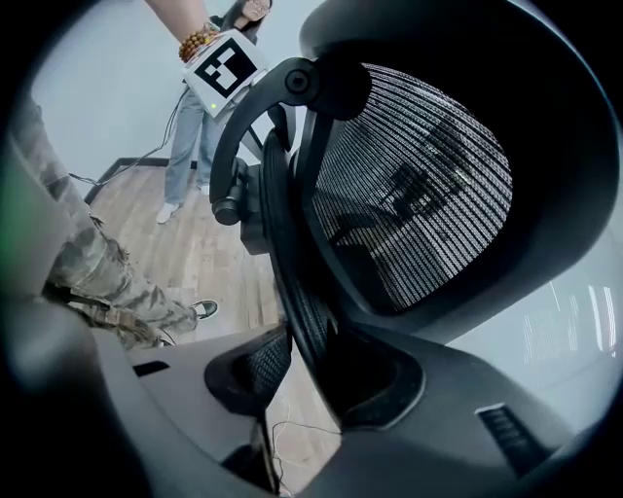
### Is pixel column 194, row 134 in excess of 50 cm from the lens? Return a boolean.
true

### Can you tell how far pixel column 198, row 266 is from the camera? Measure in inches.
31.6 in

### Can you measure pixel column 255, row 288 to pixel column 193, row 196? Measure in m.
0.984 m

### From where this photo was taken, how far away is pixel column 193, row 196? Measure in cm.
103.6 cm

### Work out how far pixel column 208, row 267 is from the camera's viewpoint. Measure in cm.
83.0 cm

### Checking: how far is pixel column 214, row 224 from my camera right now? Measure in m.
1.010 m

